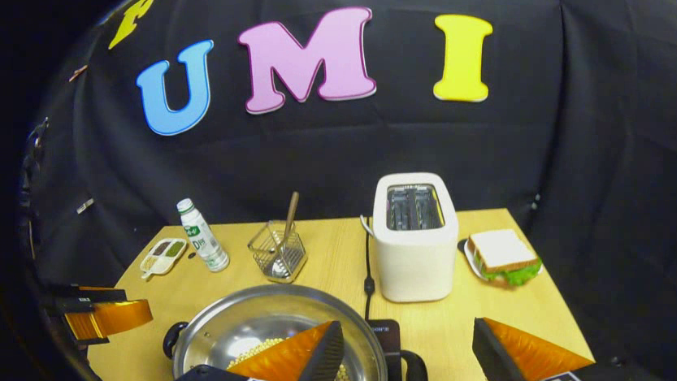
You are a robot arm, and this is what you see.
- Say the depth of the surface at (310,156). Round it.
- 0.76m
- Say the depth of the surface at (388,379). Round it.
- 0.24m
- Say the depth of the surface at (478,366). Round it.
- 0.24m
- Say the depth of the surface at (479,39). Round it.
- 0.53m
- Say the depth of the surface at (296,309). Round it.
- 0.31m
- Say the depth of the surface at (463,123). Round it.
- 0.65m
